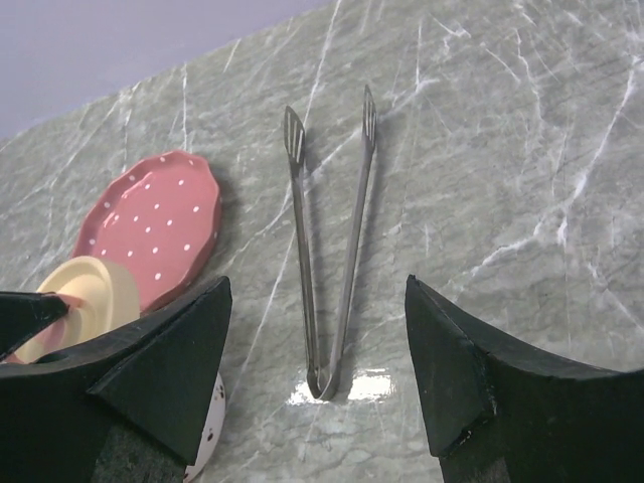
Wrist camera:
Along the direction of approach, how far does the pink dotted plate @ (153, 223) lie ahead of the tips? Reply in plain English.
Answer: Along the tool axis, the pink dotted plate sits beyond the tool tip by 0.207 m.
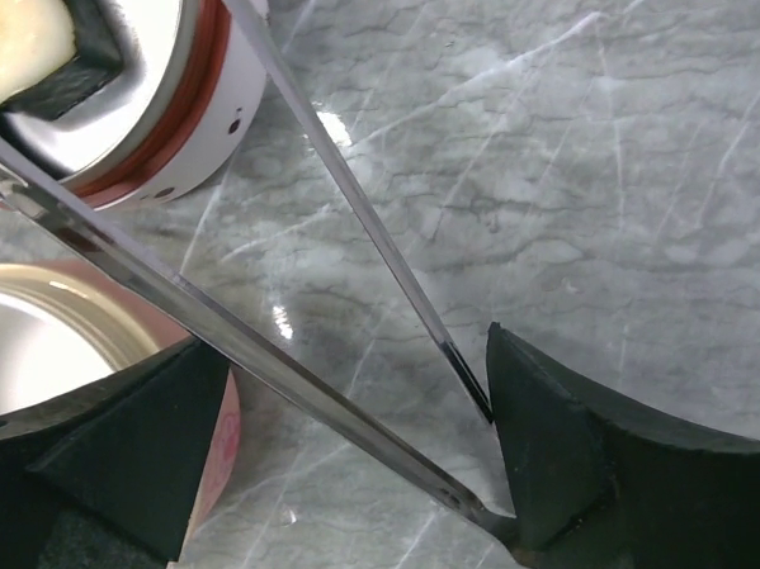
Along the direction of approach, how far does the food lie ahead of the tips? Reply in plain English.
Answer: Along the tool axis, the food sits beyond the tool tip by 0.070 m.
